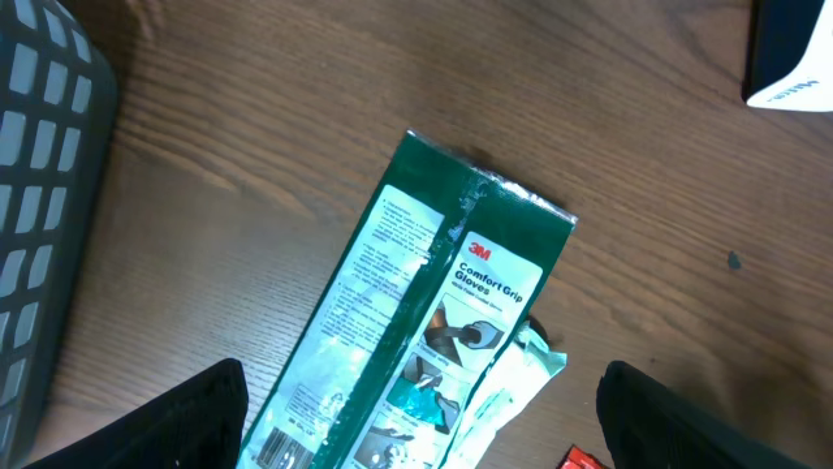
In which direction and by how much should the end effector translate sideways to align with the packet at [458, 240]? right by 2.8 centimeters
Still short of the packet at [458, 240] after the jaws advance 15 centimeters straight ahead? yes
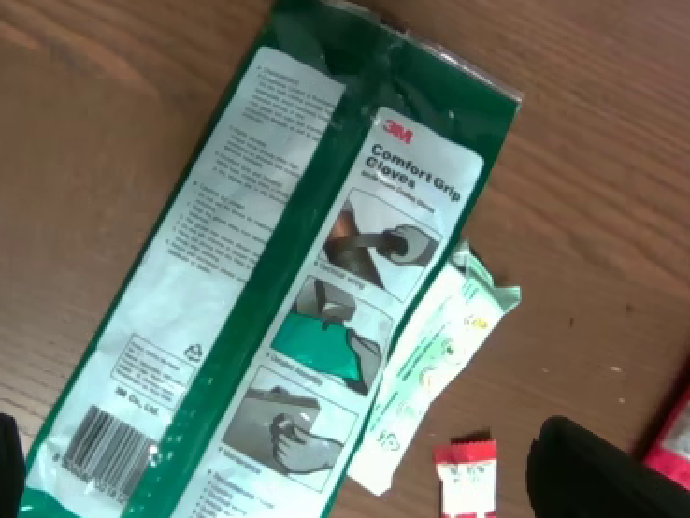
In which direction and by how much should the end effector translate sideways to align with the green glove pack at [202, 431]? left by 3.1 centimeters
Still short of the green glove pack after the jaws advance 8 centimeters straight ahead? yes
